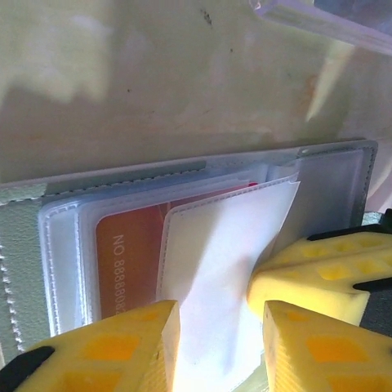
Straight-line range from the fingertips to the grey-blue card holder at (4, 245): 5.8 centimetres.
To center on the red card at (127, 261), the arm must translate left.
